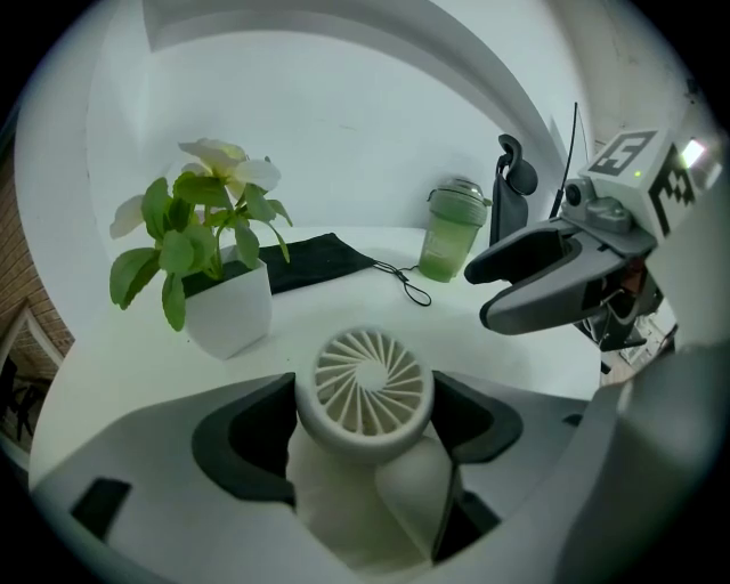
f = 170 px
Is the fan located at 366,388 at a shallower depth than the surface at 234,356? (yes/no) -> yes
Estimate the camera's range to the surface at 302,148. Measure in inches. Leave out the unit. -> 14.3
Tell me how far into the scene the surface at 370,243 sits, measured from the camera. Measure in inches. Leave out the unit. -> 14.9
What's the front-to-back distance from the surface at 330,407 to the surface at 252,274, relative to the camera in inches? Leave out the unit. -> 1.0
At what distance from the camera does the surface at 500,173 appear in inches? Leave out the unit. -> 14.7
At what distance from the camera does the surface at 356,160 appear in inches? Leave out the unit. -> 17.2
Measure how far the fan located at 366,388 and the surface at 302,148 are from each other. Measure in inches. Leave out the unit. -> 21.1
